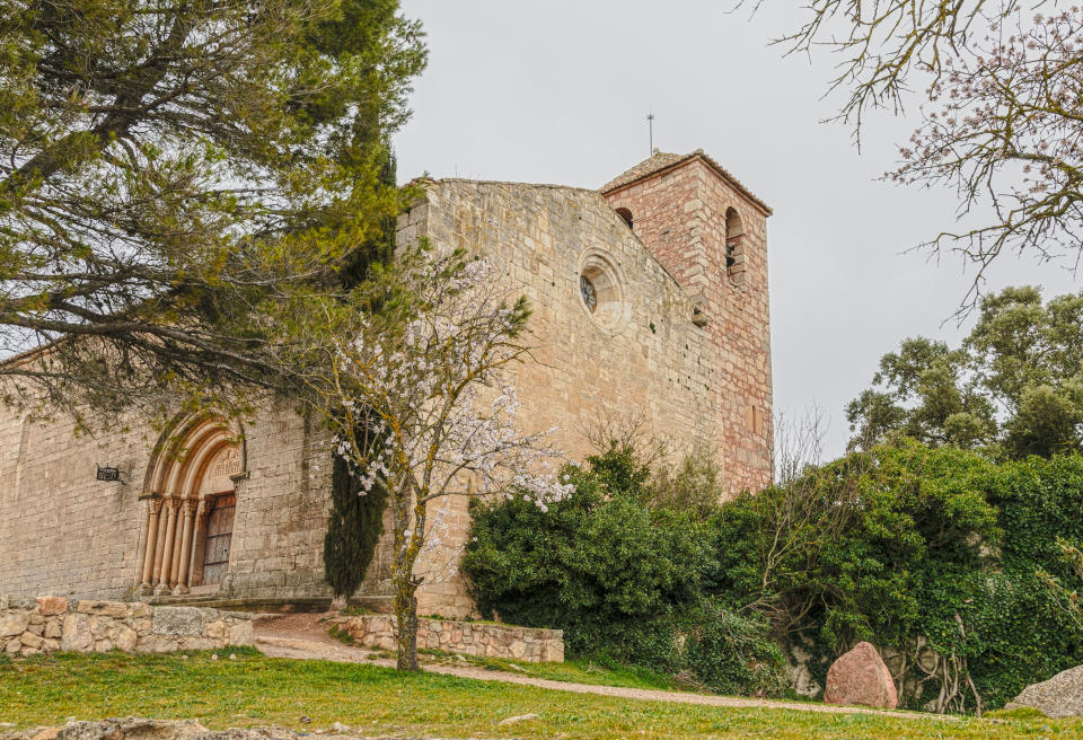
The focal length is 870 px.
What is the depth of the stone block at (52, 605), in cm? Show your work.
Opposite edges: (37, 605), (68, 604)
Real size ≈ 30.9 cm
Apparent size = √((68 − 37)² + (605 − 604)²) = 31 px
Distance from the camera = focal length × real size ÷ apparent size = 870 × 30.9 ÷ 31 = 867.2 cm
